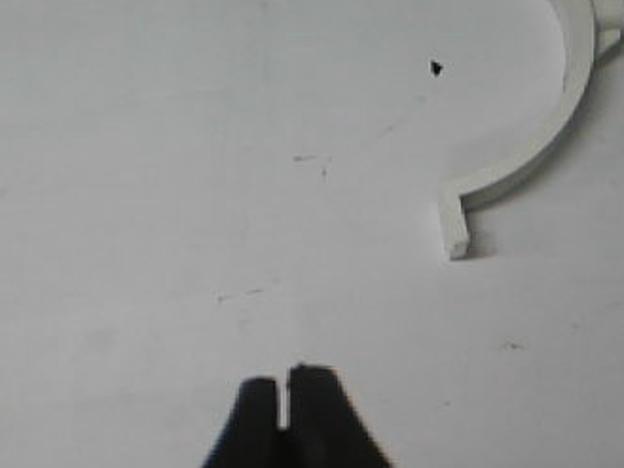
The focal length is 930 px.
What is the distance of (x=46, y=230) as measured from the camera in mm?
326

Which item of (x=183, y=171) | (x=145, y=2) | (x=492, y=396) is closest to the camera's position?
(x=492, y=396)

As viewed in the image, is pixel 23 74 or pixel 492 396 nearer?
pixel 492 396

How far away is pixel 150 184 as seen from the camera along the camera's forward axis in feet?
1.073

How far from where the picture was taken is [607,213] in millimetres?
308

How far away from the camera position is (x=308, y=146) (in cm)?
32.6

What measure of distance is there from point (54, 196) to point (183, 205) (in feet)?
0.156

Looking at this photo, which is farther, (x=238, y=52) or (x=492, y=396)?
(x=238, y=52)

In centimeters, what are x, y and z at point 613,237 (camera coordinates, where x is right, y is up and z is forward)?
(9.7, -0.1, 30.6)

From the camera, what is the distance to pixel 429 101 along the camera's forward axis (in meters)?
0.327

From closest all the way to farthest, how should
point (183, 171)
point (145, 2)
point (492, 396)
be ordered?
point (492, 396) → point (183, 171) → point (145, 2)

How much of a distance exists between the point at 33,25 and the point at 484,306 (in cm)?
19.8

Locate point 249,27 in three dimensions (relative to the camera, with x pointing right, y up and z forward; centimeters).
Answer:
(-2.3, 7.7, 34.2)

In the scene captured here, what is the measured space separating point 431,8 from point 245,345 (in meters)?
0.139

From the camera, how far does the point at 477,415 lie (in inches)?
11.54

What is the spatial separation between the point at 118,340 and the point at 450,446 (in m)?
0.113

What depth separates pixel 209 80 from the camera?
1.106ft

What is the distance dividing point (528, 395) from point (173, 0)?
0.190 metres

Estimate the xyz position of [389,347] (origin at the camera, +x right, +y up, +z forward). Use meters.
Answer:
(0.025, -0.036, 0.302)

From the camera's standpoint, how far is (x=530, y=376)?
29.5cm

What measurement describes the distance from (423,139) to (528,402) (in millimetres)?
94

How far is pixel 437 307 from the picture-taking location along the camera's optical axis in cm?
30.4

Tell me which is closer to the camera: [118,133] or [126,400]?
[126,400]
